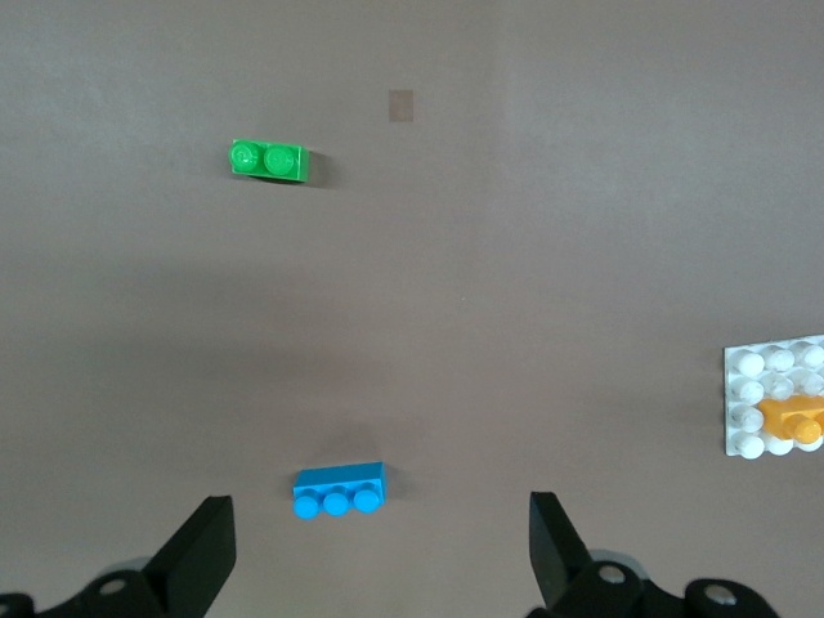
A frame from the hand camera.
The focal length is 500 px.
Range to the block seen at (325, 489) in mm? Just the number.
526
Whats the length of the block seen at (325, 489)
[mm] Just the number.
96
